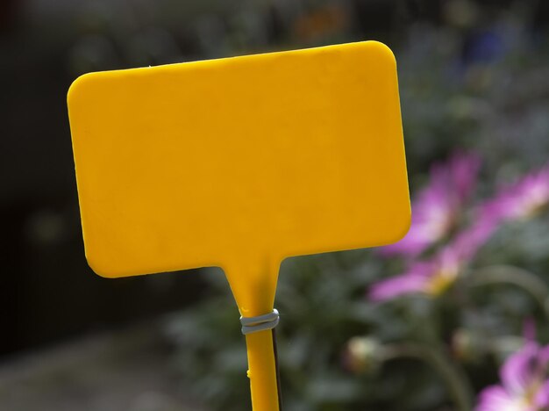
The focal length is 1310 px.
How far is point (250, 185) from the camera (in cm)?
38.4
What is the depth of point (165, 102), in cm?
38.1
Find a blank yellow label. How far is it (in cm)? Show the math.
Pixel: (239, 162)
Edges: (79, 181), (400, 141)
Apparent span = sqrt((400 - 79)^2 + (181 - 141)^2) = 323 px
Physical span: about 9.5 cm
Depth = focal length * physical span / apparent span = 1310 * 9.5 / 323 = 38.5 cm
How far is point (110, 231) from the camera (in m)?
0.387
